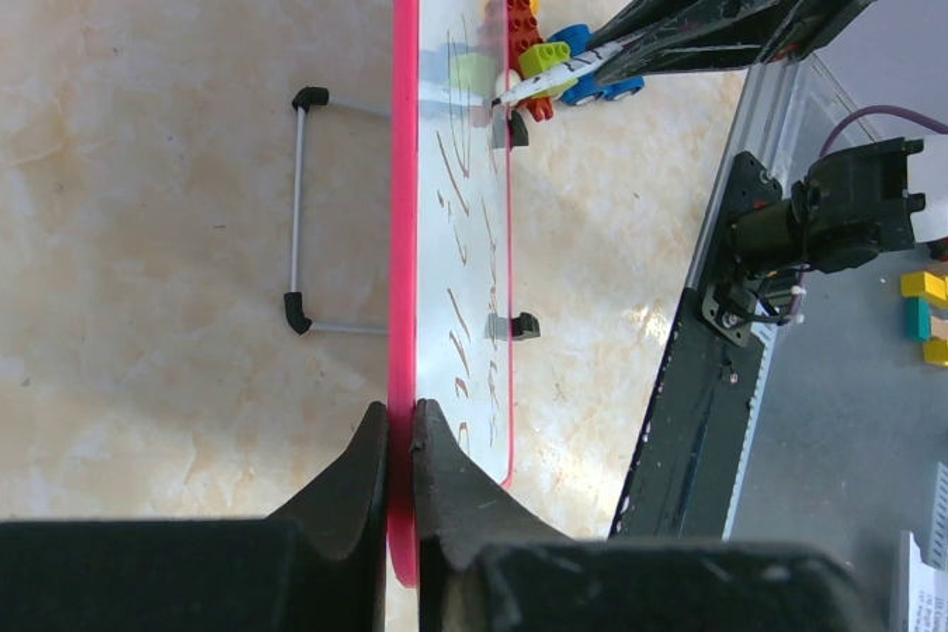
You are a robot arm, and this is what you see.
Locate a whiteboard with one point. (405, 211)
